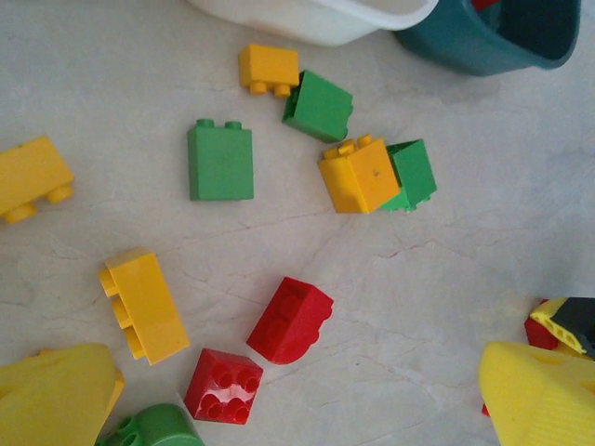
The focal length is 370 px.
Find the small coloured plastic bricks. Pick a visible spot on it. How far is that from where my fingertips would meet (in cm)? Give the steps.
Where the fingertips would meet: at (295, 362), depth ≈ 9.3 cm
Small coloured plastic bricks: at (221, 160), depth ≈ 19.2 cm
Ahead = object depth - fingertip depth = 19.2 - 9.3 = 9.9 cm
Right of the fingertips ≈ -3.8 cm
Down from the fingertips ≈ -6.9 cm
Distance = √(ahead² + right² + down²) = √(9.9² + (-3.8)² + (-6.9)²) = 12.7 cm
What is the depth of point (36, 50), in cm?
16.1
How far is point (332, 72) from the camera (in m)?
0.24
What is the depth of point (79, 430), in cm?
8.0
